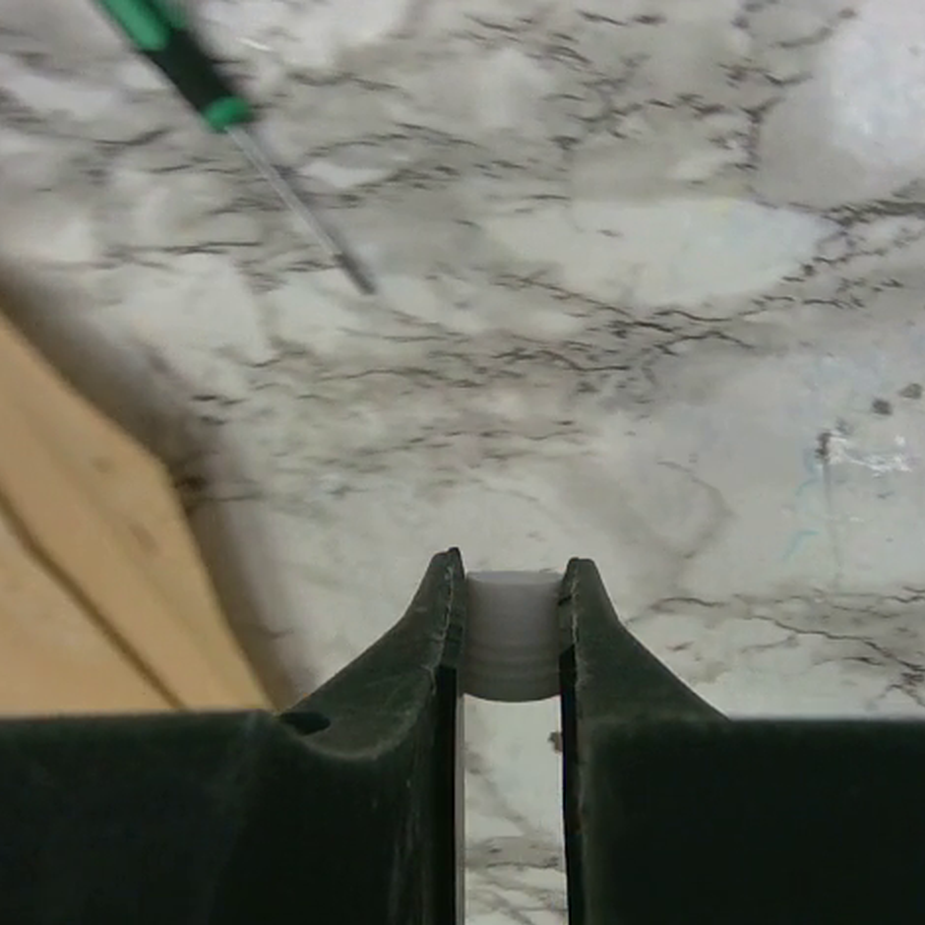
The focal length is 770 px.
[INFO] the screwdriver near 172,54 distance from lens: 0.171 metres.
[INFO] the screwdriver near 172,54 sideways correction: Left 0.081 metres.
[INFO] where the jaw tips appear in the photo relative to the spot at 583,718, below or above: Above.
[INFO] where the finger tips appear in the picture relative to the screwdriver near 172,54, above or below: Below.
